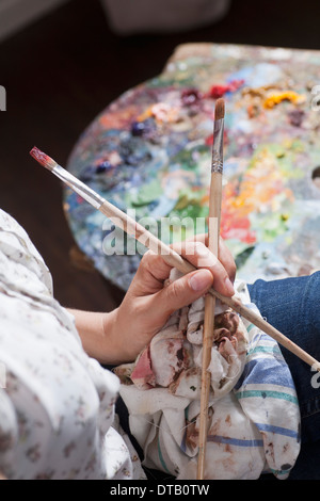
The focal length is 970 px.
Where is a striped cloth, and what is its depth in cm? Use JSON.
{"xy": [232, 415], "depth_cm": 63.9}
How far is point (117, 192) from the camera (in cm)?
87.1
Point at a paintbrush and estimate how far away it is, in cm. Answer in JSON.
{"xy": [210, 300], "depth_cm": 64.3}
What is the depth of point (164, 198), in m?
0.86
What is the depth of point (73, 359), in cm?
54.7
